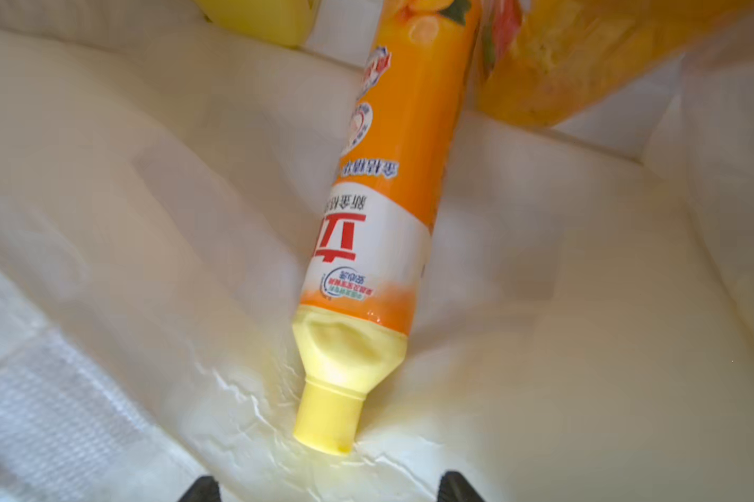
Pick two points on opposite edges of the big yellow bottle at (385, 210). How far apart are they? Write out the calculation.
Physical span ≈ 5.1 cm
Opposite edges: (329, 198), (434, 222)
Span in pixels = √((434 − 329)² + (222 − 198)²) = 108 px
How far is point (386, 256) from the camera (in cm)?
15.3
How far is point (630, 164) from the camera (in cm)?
20.9
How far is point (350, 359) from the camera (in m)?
0.147
